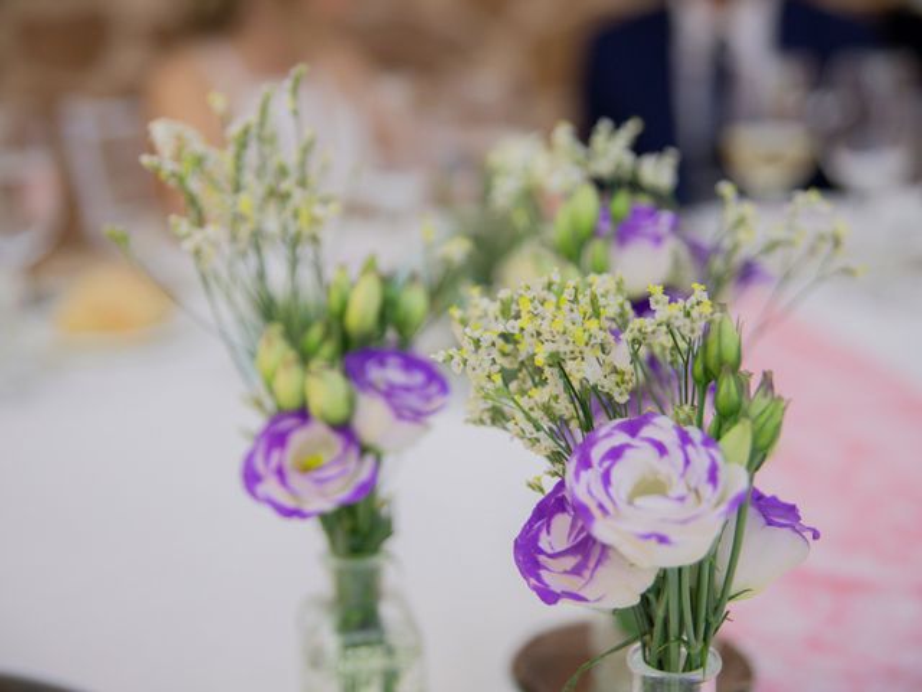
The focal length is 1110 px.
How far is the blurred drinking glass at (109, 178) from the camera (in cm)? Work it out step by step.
Endpoints: (72, 97), (101, 242)
Actual size ≈ 20.8 cm
Size in the image = √((101 − 72)² + (242 − 97)²) = 148 px
Depth = focal length × actual size / size in the image = 1110 × 20.8 / 148 = 156.0 cm
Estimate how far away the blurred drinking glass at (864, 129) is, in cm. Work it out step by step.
Endpoints: (862, 51), (862, 191)
Actual size ≈ 18.3 cm
Size in the image = 191 − 51 = 140 px
Depth = focal length × actual size / size in the image = 1110 × 18.3 / 140 = 145.1 cm
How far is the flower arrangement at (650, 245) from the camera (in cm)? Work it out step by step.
Endpoints: (507, 139), (846, 275)
Actual size ≈ 22.3 cm
Size in the image = √((846 − 507)² + (275 − 139)²) = 365 px
Depth = focal length × actual size / size in the image = 1110 × 22.3 / 365 = 67.8 cm
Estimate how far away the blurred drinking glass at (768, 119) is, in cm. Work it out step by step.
Endpoints: (772, 58), (771, 200)
Actual size ≈ 21.4 cm
Size in the image = √((772 − 771)² + (200 − 58)²) = 142 px
Depth = focal length × actual size / size in the image = 1110 × 21.4 / 142 = 167.3 cm
